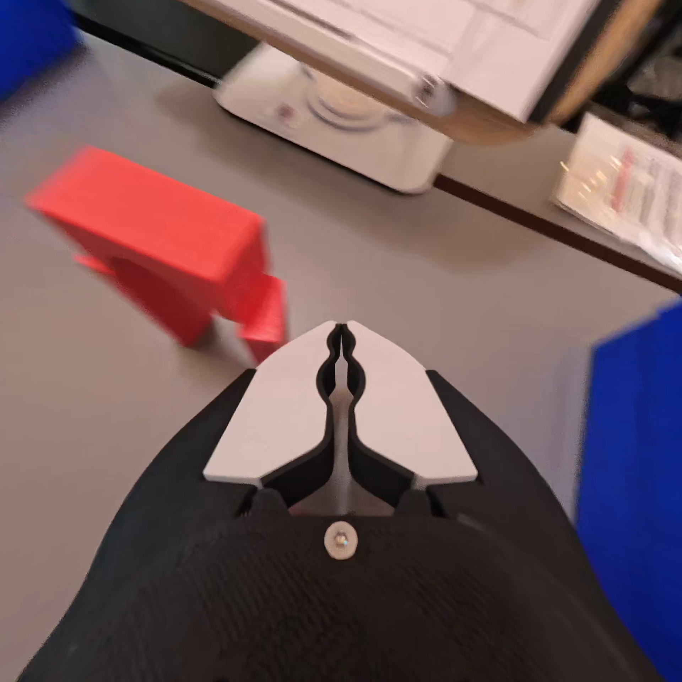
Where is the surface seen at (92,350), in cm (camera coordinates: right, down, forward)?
(-16.3, 0.6, 18.8)

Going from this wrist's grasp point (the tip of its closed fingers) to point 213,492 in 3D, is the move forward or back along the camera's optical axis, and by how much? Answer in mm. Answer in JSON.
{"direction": "back", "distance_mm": 84}

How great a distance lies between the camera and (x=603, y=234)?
0.948 feet

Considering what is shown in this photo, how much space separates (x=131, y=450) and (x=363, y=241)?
22.3 cm

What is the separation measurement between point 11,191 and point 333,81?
0.301m

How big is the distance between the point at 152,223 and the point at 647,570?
10.02 inches

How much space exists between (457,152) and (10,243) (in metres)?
0.396

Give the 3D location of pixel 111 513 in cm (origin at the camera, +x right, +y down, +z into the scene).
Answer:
(-12.7, 9.5, 15.9)

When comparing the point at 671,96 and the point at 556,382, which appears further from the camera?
the point at 671,96

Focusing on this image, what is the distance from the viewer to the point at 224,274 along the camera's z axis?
0.087 meters

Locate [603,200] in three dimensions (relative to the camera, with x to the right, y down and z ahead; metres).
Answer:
(0.278, -0.149, 0.304)

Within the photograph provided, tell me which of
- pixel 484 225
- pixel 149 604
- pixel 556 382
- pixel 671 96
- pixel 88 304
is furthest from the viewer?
pixel 671 96

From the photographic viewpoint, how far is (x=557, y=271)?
0.264 m

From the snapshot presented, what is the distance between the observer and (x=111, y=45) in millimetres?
291

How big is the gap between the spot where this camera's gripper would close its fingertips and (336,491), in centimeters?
10.5

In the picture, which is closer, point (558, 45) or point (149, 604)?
point (149, 604)

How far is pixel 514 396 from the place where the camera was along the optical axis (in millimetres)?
214

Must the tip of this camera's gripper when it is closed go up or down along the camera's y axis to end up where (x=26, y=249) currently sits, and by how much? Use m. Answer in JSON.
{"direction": "up", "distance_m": 0.058}

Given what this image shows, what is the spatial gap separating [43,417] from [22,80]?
1.020ft

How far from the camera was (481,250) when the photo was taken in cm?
26.1

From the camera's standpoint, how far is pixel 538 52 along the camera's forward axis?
0.143 meters

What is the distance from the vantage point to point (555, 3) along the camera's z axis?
0.135m

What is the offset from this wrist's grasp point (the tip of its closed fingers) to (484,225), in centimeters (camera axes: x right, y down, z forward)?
(13.6, -10.2, 12.8)

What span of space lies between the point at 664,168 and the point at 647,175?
0.033 m

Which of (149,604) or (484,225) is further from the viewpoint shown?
(484,225)

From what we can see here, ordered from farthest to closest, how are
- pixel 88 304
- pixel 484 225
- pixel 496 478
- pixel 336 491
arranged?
pixel 484 225 → pixel 88 304 → pixel 336 491 → pixel 496 478

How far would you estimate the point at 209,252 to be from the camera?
0.088 m
